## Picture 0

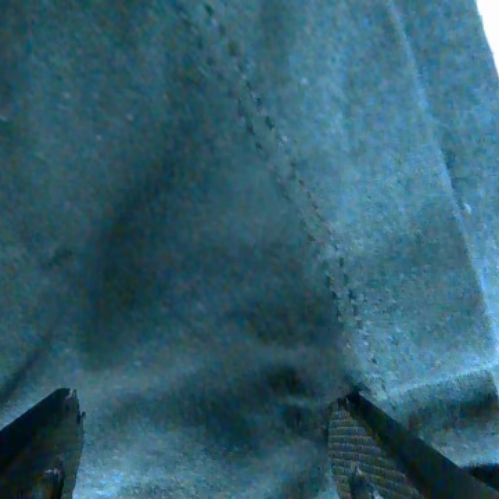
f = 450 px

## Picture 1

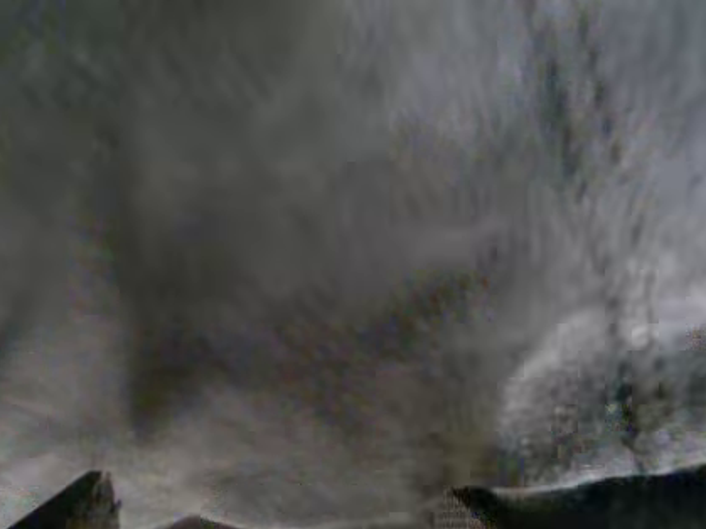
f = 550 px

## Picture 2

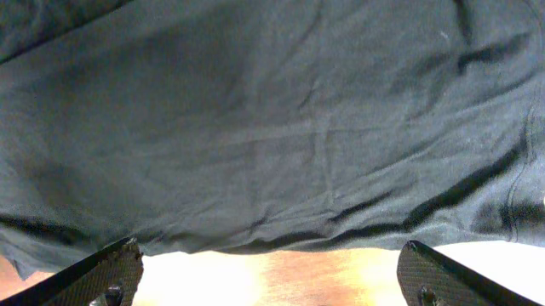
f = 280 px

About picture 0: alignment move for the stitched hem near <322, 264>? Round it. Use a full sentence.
To line the gripper up with the stitched hem near <322, 264>, it should move 2 cm to the right and 4 cm up.
